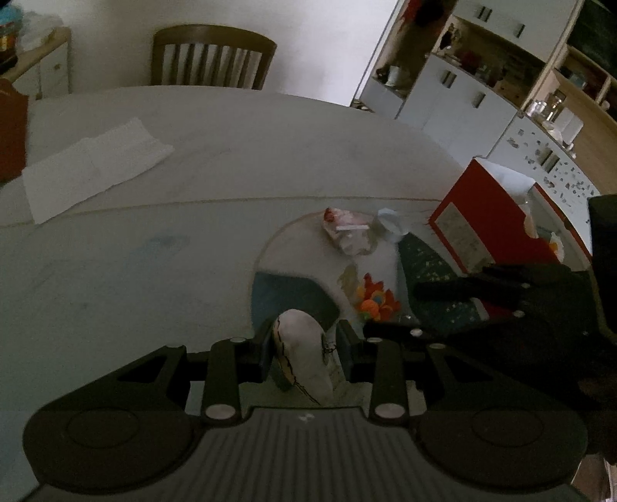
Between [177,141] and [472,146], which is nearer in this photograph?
[177,141]

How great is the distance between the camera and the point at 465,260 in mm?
306

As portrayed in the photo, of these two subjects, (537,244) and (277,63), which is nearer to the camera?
(537,244)

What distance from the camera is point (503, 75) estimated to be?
62.19 inches

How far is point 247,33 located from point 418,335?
109.0 cm

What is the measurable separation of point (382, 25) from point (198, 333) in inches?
55.45

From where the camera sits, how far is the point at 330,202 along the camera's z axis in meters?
0.305

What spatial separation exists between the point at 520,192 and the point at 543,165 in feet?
5.236

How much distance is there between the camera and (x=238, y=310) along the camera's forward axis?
0.195 m

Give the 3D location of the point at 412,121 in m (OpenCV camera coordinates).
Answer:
(0.966, -1.231, 2.268)

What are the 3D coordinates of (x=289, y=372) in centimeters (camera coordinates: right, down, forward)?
(-0.7, 5.5, 13.3)

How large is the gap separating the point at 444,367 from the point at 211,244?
0.191 m

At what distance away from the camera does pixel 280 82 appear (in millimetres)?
1071

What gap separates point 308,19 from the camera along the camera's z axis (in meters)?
0.858

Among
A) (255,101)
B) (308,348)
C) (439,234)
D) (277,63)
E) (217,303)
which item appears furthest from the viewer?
(277,63)

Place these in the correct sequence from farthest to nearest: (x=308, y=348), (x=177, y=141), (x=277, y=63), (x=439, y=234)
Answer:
(x=277, y=63)
(x=439, y=234)
(x=177, y=141)
(x=308, y=348)

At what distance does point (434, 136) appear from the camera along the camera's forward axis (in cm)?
210.9

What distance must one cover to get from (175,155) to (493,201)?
1.143 feet

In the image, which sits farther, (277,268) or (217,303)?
(277,268)

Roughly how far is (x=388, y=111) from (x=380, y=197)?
264.5cm

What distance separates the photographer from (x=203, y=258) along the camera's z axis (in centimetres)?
21.1

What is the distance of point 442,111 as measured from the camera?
1970mm

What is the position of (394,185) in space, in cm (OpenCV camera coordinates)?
(12.4, -10.2, 38.0)
